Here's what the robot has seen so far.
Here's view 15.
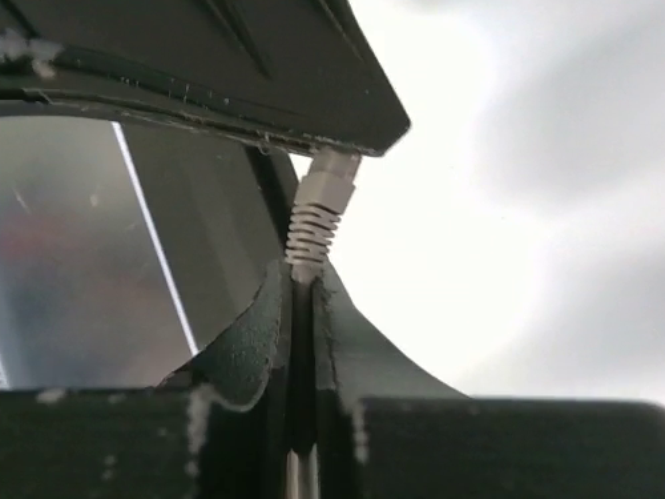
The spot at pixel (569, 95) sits 0.31 metres from the camera.
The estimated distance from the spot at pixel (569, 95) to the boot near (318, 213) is 0.24 metres.
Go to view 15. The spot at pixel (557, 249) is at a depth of 0.31 metres.
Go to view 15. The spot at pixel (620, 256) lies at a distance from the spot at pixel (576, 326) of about 0.05 metres.
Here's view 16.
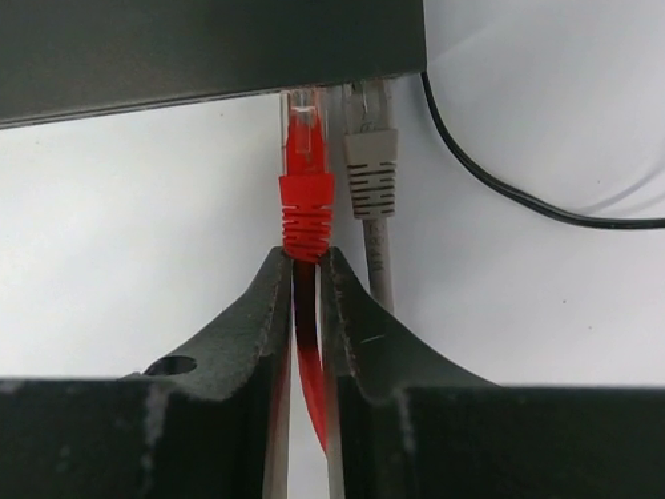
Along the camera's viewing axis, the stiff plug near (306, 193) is 0.13 metres out.
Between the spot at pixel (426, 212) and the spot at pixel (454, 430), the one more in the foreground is the spot at pixel (454, 430).
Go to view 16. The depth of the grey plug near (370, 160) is 0.14 metres.
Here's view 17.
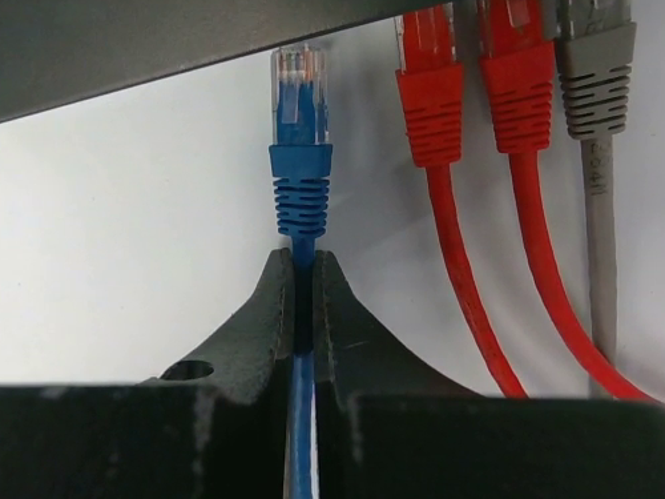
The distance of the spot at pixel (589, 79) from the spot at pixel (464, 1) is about 0.03 metres.
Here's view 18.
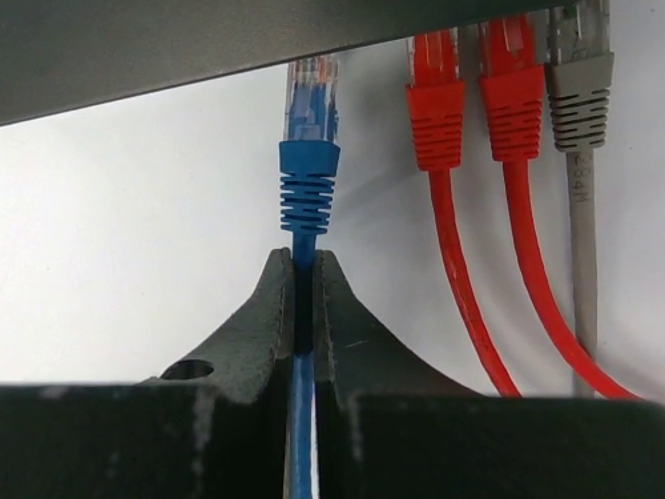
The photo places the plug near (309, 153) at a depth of 0.13 metres.
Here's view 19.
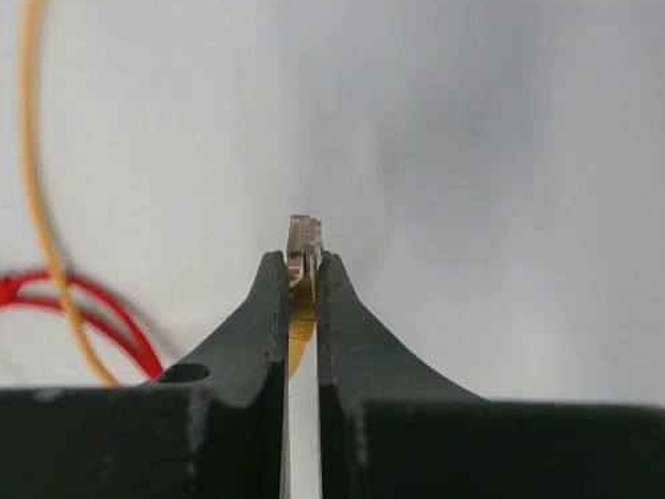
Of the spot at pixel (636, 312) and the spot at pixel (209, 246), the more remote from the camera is the spot at pixel (209, 246).
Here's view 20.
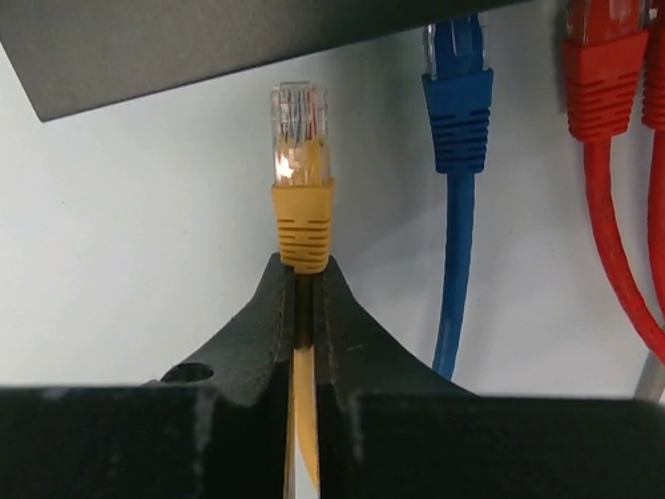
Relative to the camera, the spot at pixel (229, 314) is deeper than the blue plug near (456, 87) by 0.05 metres.
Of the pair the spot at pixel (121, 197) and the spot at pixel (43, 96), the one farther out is the spot at pixel (121, 197).
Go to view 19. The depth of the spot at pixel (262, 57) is 0.22 metres.
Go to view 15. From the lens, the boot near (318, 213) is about 0.14 metres away.
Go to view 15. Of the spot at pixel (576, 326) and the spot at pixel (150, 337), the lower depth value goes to the spot at pixel (576, 326).
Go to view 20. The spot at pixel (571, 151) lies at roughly 0.13 metres from the camera.
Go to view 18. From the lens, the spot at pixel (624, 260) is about 0.16 metres away.
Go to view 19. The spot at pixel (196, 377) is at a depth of 0.07 metres.
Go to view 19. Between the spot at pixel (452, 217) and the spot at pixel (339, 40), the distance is 0.08 metres.
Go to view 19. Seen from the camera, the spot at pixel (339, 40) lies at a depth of 0.21 metres.
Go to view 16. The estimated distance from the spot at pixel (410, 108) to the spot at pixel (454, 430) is 0.12 metres.
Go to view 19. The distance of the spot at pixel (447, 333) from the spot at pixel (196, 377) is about 0.15 metres.
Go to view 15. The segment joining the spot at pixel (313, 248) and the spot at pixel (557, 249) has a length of 0.22 metres.
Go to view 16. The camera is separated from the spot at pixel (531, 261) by 0.16 metres.
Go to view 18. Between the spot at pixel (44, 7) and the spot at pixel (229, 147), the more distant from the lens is the spot at pixel (229, 147).
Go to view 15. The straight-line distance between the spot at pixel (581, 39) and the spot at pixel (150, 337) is 0.41 metres.
